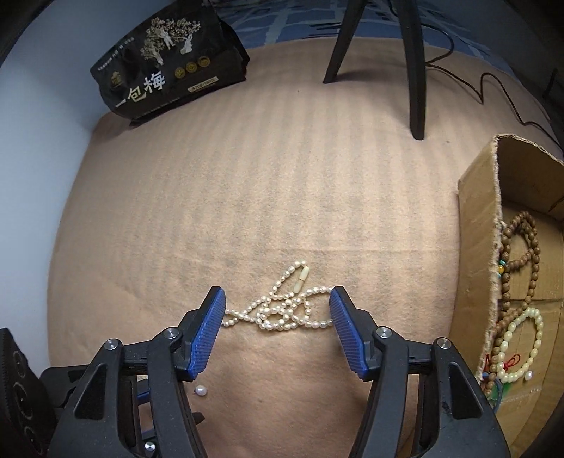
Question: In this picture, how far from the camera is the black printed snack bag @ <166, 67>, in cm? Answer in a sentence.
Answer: Along the camera's viewing axis, the black printed snack bag @ <166, 67> is 20.4 cm out.

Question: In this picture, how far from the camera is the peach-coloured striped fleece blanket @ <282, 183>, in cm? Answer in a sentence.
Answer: Along the camera's viewing axis, the peach-coloured striped fleece blanket @ <282, 183> is 16.6 cm out.

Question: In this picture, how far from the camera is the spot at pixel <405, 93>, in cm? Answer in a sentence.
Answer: Along the camera's viewing axis, the spot at pixel <405, 93> is 16.3 cm out.

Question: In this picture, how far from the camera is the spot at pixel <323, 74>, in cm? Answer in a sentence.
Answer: Along the camera's viewing axis, the spot at pixel <323, 74> is 20.1 cm out.

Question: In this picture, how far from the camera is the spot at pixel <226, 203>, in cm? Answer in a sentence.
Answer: Along the camera's viewing axis, the spot at pixel <226, 203> is 17.6 cm out.

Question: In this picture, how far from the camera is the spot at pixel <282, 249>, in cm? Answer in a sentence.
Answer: Along the camera's viewing axis, the spot at pixel <282, 249> is 14.9 cm out.

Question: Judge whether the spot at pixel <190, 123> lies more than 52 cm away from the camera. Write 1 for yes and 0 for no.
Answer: 0

